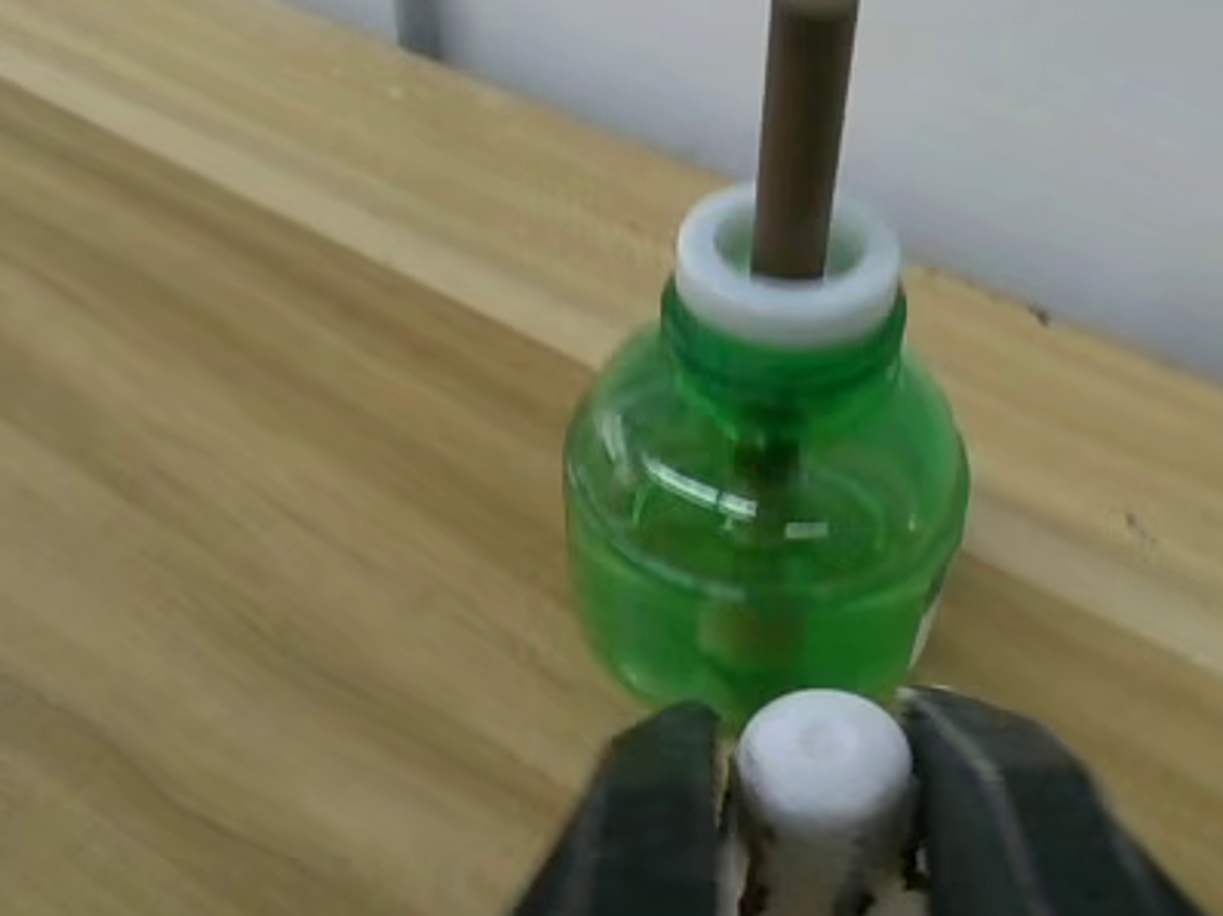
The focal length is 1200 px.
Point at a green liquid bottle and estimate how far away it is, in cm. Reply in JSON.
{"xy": [766, 471], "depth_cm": 11.2}
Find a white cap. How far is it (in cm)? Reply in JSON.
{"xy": [843, 305], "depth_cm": 10.0}
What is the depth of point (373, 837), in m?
0.130
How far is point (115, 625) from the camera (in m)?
0.146
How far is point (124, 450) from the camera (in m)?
0.165
